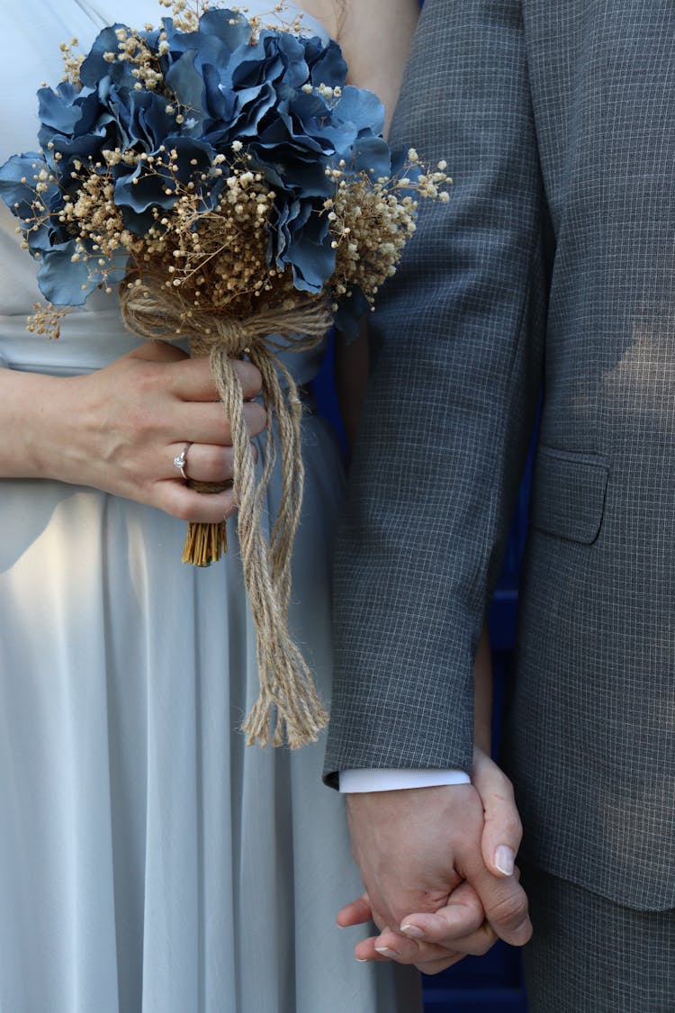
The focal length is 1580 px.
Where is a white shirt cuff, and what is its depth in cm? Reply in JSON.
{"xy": [398, 779], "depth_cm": 92.8}
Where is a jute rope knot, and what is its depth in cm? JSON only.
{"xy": [250, 492], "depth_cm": 88.5}
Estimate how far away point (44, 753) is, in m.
0.974
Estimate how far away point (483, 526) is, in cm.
96.7
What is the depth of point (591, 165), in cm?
93.4
